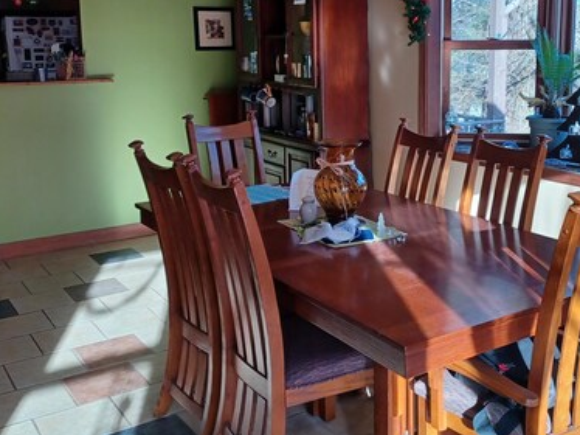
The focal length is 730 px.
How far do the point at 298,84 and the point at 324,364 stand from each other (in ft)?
8.88

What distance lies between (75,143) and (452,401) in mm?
3853

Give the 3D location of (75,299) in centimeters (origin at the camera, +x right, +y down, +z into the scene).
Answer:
(-119, 45, 425)

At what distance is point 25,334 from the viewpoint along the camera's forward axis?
378 centimetres

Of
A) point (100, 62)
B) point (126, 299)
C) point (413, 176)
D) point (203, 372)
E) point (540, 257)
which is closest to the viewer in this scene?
point (540, 257)

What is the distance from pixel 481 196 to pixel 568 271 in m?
1.28

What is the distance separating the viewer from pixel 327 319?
1.97 metres

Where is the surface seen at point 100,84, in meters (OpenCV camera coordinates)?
(-1.32, -0.93, 5.22)

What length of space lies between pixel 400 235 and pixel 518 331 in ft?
2.43

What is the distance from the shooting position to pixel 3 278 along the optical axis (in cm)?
467

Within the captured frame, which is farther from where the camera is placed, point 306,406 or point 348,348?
point 306,406

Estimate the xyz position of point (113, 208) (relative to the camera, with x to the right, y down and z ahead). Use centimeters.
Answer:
(-126, -7, 543)

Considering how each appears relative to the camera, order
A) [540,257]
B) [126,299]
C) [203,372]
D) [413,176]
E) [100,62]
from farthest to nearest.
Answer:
1. [100,62]
2. [126,299]
3. [413,176]
4. [203,372]
5. [540,257]

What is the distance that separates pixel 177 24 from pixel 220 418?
364 centimetres

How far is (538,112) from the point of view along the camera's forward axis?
372 centimetres

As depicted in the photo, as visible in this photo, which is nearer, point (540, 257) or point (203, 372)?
point (540, 257)

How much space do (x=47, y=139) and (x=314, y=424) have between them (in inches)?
125

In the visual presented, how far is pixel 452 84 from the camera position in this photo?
4.08m

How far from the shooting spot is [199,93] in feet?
18.5

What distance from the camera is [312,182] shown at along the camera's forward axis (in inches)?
114

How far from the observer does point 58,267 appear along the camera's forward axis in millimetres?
4826

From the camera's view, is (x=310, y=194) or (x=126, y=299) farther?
(x=126, y=299)

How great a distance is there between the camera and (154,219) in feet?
9.59
